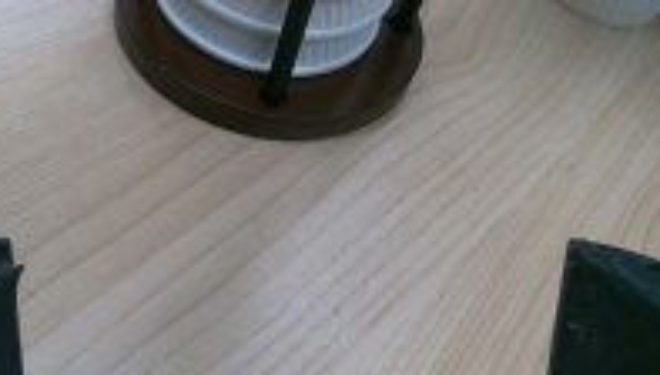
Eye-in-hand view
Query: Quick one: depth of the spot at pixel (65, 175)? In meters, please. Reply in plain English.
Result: It's roughly 0.198 m from the lens.
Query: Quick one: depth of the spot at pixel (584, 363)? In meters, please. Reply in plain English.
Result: It's roughly 0.096 m from the lens.
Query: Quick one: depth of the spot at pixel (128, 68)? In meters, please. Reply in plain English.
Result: It's roughly 0.231 m from the lens.
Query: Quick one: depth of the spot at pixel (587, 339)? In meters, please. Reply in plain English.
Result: It's roughly 0.096 m from the lens.
